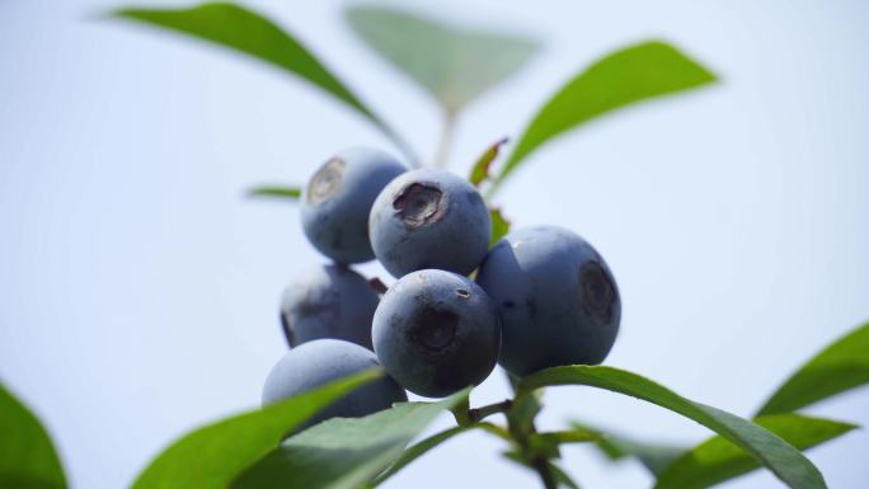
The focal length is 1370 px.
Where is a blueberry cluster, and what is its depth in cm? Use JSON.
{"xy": [431, 288], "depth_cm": 12.8}
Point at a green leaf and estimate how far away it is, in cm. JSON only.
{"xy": [610, 92], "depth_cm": 16.8}
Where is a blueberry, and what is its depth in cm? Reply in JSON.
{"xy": [550, 299], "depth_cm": 13.4}
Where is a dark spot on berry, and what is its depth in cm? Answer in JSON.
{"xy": [596, 292], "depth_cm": 13.7}
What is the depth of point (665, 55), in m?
0.162
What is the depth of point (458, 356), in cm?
12.7
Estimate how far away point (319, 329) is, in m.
0.146
